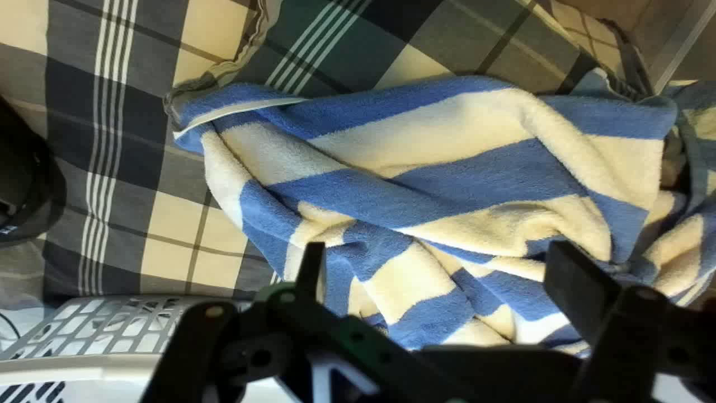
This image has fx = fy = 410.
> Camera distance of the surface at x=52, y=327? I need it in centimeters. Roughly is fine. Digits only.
65
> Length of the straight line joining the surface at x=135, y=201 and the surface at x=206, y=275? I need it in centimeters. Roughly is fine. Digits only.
17
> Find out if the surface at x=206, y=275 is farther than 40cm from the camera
Yep
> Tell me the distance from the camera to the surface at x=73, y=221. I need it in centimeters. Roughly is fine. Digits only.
67
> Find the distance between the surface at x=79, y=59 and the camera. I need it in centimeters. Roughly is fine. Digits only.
56
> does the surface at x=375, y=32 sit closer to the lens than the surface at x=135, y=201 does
Yep
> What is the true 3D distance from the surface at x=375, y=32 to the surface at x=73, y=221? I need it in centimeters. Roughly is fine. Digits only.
58
